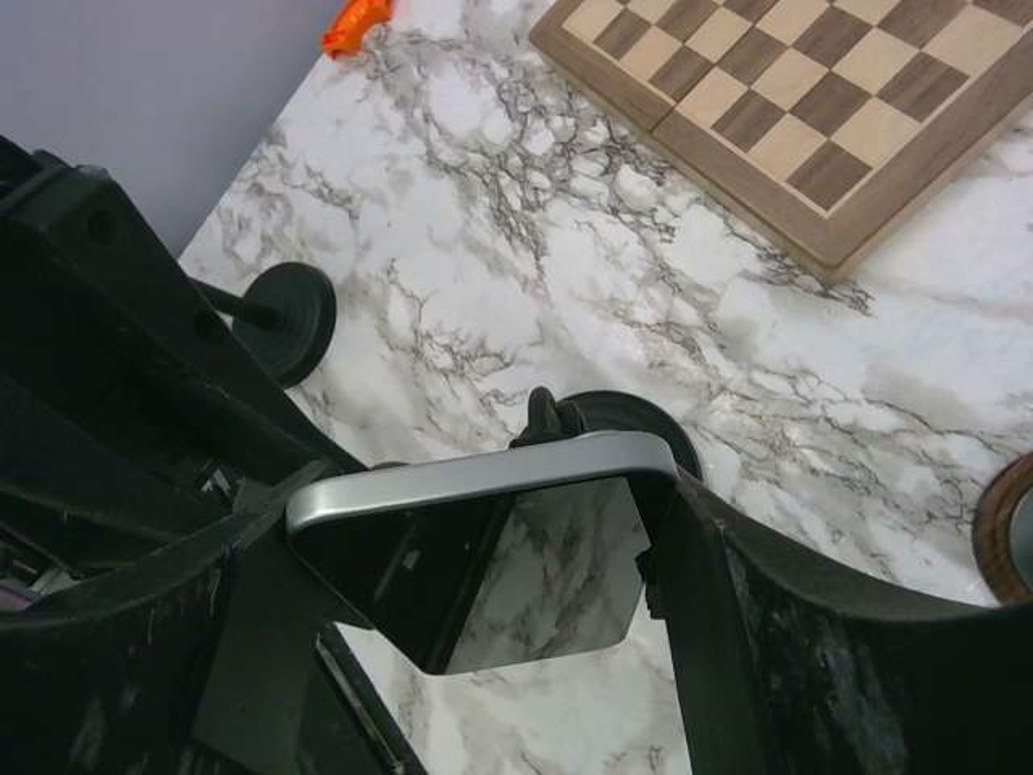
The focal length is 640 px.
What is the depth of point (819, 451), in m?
0.331
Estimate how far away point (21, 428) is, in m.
0.131
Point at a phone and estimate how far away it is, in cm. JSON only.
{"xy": [486, 561], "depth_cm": 12.2}
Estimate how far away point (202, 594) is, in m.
0.083
